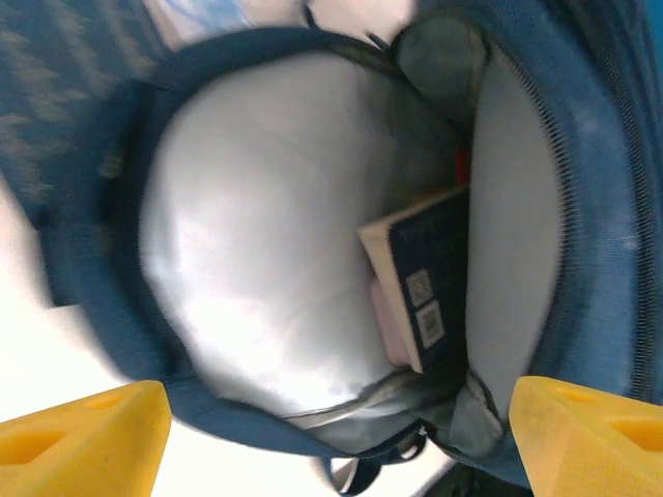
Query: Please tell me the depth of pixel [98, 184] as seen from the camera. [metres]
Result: Estimated at 0.23 metres.
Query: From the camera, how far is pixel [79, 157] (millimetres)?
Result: 232 millimetres, roughly.
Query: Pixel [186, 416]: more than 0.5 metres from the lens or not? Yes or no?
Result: no
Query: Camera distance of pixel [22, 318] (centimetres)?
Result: Pixel [22, 318] sits about 21 centimetres away.
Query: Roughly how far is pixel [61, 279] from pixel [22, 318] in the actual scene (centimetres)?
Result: Estimated: 3 centimetres.
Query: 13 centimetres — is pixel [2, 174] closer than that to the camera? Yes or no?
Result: no
